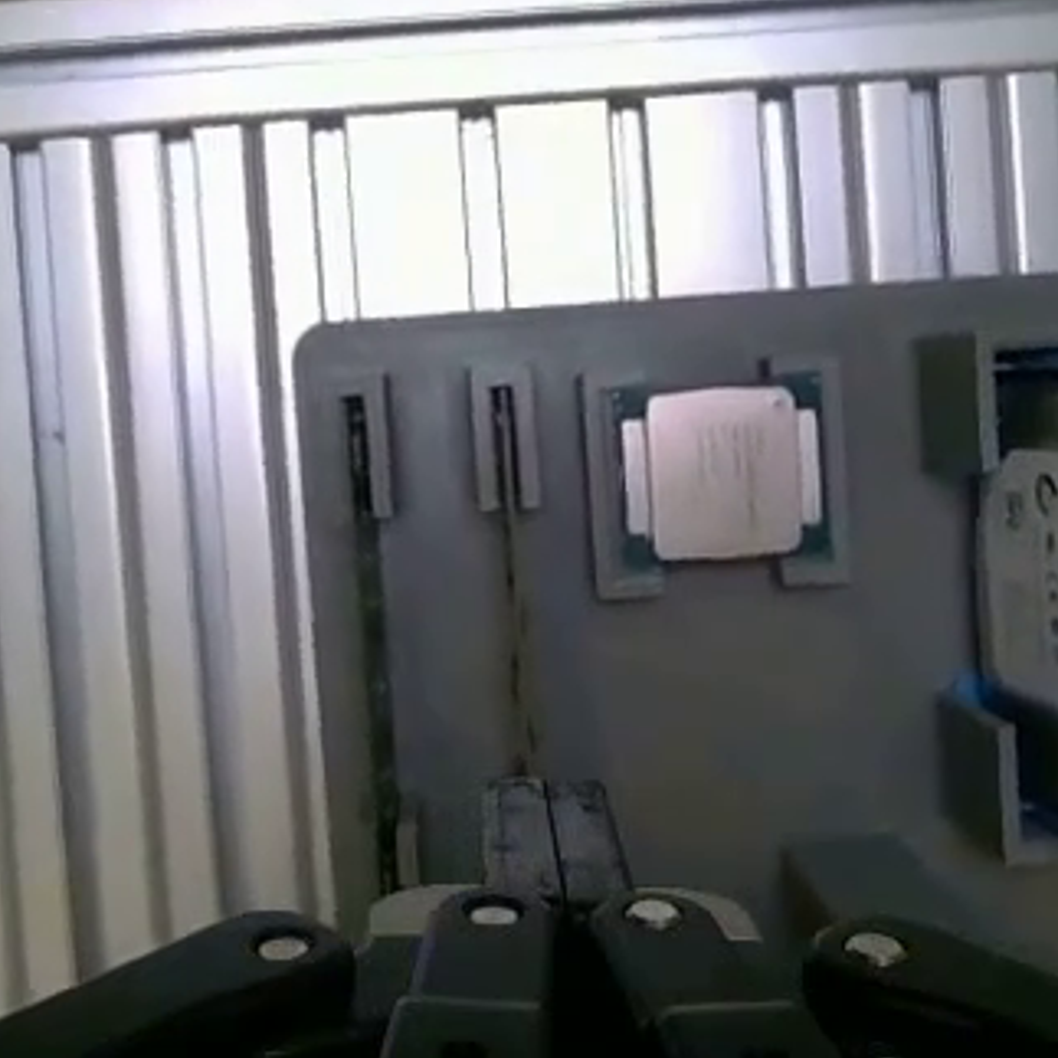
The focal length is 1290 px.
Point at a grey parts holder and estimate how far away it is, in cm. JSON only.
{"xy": [751, 699], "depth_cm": 33.6}
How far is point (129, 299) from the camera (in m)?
0.34
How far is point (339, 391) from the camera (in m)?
0.31
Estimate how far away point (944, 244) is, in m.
0.34
